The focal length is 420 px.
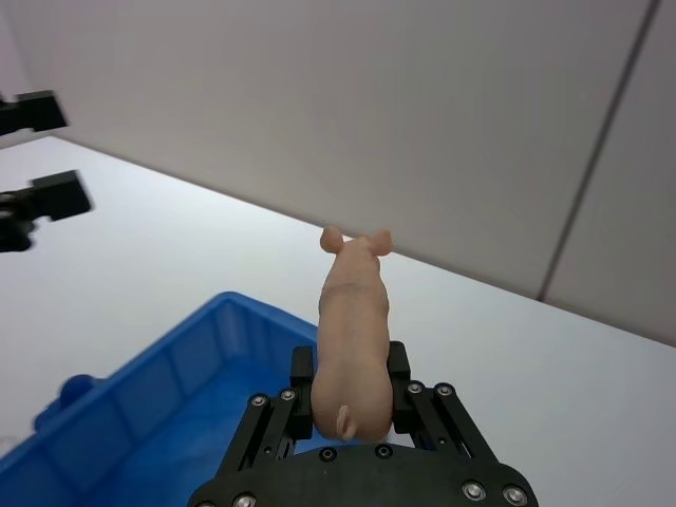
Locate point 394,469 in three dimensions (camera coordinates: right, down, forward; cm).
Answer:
(1.5, 5.5, 10.6)

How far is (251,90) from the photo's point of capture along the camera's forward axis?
0.54 metres

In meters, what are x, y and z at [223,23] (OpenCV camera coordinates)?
(-0.140, -0.287, 0.514)

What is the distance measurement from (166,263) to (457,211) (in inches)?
14.03

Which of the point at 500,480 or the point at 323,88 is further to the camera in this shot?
the point at 323,88

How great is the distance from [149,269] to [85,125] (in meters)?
0.47

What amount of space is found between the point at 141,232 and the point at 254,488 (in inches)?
21.08

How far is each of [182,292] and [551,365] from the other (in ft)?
1.28

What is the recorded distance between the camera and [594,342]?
40.6 centimetres

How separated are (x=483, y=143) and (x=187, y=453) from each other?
0.38 metres

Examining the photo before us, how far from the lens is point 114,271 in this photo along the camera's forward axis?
0.50 m

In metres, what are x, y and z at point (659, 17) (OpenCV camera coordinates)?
(0.238, -0.174, 0.304)

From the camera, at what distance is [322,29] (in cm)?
45.1

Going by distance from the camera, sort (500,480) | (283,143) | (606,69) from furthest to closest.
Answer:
(283,143), (606,69), (500,480)

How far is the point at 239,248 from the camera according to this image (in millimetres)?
540

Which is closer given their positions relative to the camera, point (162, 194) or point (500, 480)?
point (500, 480)

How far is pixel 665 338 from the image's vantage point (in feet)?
1.34

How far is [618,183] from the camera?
36.7cm

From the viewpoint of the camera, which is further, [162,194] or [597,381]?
[162,194]

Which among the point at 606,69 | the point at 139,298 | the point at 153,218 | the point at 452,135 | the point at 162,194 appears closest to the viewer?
the point at 606,69

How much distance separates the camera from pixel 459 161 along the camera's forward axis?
438 millimetres

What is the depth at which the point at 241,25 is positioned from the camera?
0.50m
